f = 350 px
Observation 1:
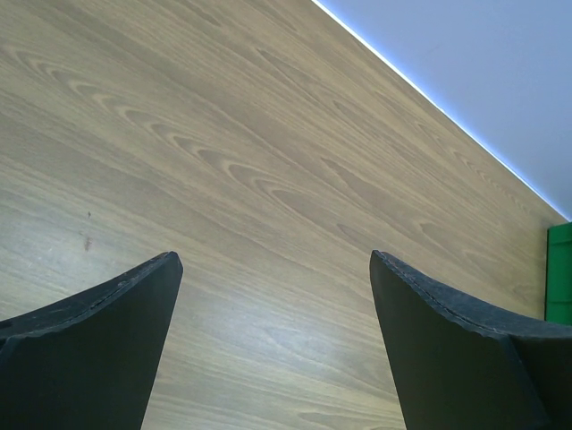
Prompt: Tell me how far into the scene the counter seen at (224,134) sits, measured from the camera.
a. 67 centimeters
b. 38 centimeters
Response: b

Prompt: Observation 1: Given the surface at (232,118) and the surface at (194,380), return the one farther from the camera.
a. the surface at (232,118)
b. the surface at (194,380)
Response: a

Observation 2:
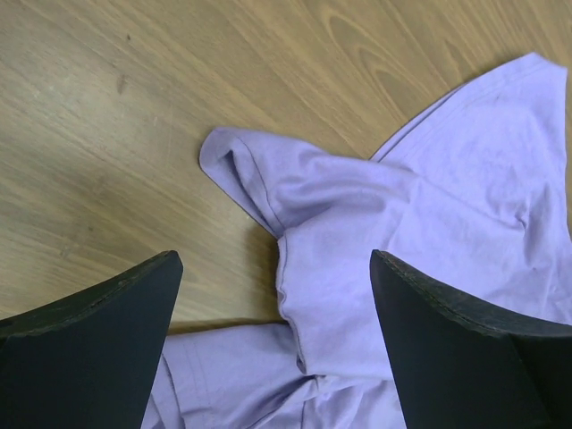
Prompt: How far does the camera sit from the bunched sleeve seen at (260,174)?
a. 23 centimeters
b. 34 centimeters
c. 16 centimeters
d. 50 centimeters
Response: a

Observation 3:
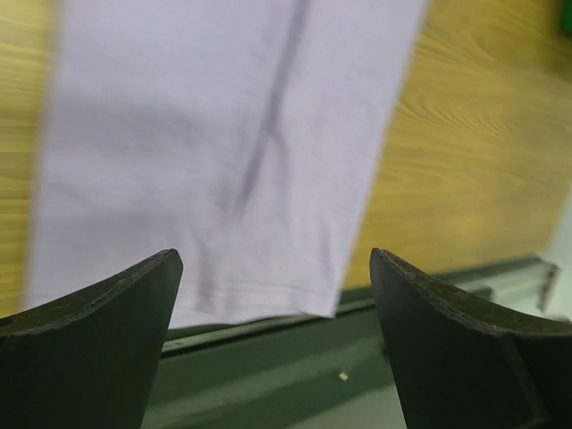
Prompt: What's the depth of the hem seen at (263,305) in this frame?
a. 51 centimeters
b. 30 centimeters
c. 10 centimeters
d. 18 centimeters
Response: b

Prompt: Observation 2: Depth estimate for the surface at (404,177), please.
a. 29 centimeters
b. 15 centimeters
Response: a

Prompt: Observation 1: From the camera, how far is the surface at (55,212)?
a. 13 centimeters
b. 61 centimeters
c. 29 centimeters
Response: c

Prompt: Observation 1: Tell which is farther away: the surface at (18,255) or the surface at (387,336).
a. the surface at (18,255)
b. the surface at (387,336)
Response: a

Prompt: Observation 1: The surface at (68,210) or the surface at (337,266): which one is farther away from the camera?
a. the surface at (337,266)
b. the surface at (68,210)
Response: a

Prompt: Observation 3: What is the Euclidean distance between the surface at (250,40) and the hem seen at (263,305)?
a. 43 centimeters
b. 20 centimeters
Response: b

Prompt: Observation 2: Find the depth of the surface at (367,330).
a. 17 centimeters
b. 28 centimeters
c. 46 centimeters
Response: b

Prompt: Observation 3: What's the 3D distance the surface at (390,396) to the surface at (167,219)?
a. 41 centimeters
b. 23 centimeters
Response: a

